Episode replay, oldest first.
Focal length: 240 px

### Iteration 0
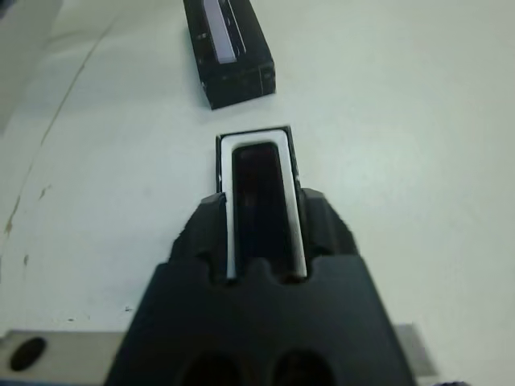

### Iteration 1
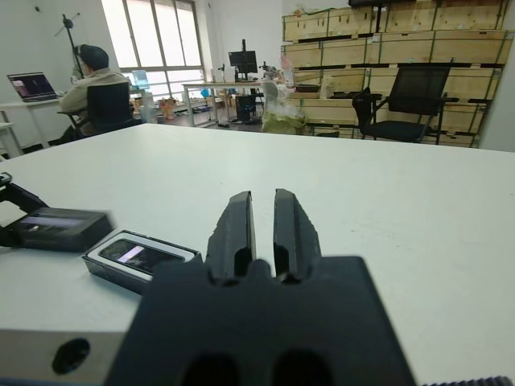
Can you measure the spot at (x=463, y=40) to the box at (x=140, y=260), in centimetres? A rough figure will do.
266 centimeters
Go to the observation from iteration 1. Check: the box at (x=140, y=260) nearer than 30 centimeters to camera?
yes
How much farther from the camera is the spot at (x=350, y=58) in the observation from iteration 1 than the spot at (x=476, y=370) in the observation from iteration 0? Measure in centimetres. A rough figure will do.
212 centimeters
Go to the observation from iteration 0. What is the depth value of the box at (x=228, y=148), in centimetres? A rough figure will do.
15 centimeters
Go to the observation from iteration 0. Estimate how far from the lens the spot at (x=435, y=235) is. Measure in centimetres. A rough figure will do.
14 centimeters
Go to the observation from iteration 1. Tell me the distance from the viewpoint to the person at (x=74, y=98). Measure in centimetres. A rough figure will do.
175 centimeters
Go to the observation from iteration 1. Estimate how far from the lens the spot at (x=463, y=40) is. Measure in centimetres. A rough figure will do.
181 centimeters
